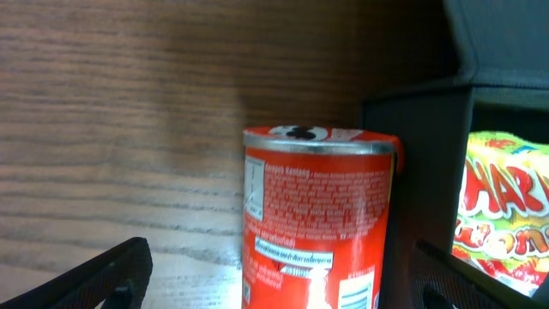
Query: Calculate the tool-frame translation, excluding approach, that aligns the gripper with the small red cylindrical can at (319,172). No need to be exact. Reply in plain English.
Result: Shift 1 inch right and 1 inch up.
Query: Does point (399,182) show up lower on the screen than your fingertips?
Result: No.
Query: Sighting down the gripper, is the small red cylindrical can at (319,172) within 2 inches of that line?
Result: Yes.
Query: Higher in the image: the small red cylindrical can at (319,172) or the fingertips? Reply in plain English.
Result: In the image, the small red cylindrical can at (319,172) appears higher than the fingertips.
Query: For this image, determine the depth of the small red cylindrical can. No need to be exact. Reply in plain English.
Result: I'd estimate 4 inches.
